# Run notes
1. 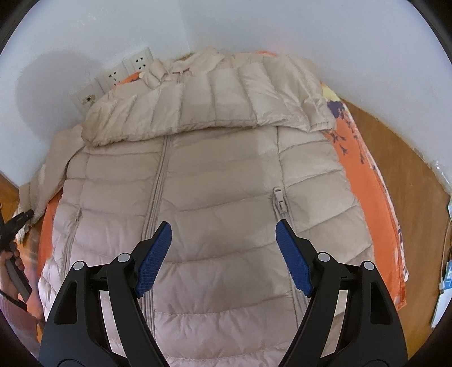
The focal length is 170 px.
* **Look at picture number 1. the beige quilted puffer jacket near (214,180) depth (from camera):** 17 cm
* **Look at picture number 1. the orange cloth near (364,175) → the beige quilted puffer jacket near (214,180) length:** 20 cm
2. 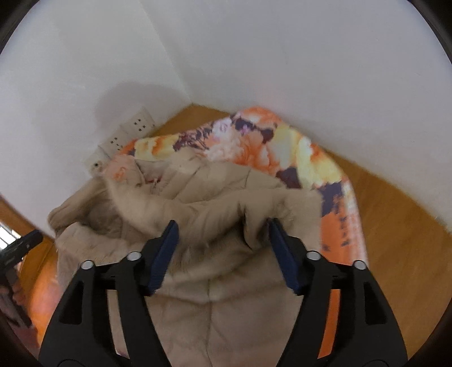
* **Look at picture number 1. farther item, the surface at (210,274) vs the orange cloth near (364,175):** the orange cloth near (364,175)
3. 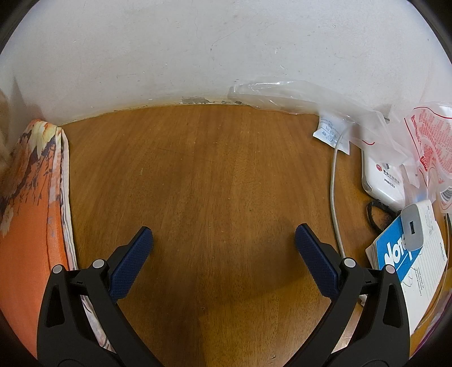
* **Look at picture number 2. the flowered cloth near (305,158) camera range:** 24 cm
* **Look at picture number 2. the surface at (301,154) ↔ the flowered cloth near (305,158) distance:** 1 cm
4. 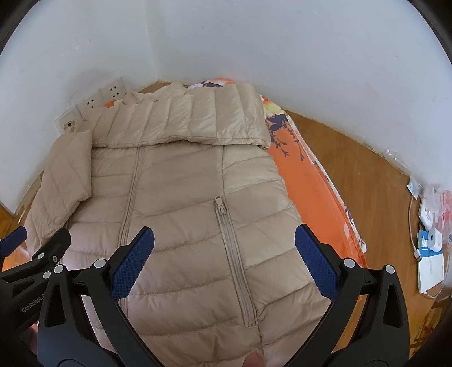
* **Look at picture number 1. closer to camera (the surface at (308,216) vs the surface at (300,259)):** the surface at (300,259)
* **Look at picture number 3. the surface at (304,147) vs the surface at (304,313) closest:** the surface at (304,313)
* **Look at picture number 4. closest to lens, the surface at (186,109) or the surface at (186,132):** the surface at (186,132)
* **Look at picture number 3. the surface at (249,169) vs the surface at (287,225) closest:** the surface at (287,225)
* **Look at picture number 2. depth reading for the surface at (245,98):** 36 cm
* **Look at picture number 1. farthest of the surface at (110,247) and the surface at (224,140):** the surface at (224,140)
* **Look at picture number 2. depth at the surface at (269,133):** 29 cm
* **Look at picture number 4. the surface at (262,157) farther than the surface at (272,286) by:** 6 cm
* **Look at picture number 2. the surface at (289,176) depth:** 25 cm
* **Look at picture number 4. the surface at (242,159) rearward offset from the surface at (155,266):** 5 cm
